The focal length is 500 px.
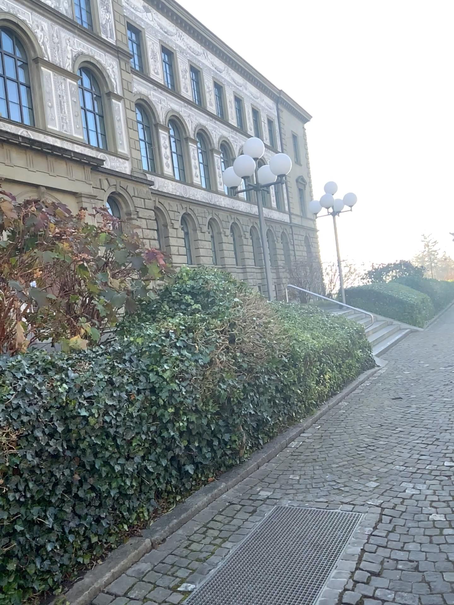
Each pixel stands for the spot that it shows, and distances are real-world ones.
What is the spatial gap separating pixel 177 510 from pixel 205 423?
91 cm

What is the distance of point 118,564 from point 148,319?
212 cm

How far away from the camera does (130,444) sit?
342 cm

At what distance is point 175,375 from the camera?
4156mm

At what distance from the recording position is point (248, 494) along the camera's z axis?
394 cm

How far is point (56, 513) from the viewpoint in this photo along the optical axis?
2.84 metres

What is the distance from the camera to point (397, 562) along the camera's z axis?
109 inches

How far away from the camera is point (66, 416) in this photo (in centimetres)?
306

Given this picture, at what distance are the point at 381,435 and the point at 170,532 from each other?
247 centimetres

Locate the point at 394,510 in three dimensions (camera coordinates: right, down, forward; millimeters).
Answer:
(1145, 1455, 3400)

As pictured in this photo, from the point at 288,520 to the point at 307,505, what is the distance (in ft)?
0.87

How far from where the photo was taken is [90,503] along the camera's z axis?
309 cm

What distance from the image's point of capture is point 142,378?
3770 mm

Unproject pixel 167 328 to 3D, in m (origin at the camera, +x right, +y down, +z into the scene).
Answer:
(-0.49, 0.27, 4.23)

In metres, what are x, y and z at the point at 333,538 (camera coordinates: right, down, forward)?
(0.66, 1.50, 3.09)

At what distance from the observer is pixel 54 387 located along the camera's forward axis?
10.1 feet
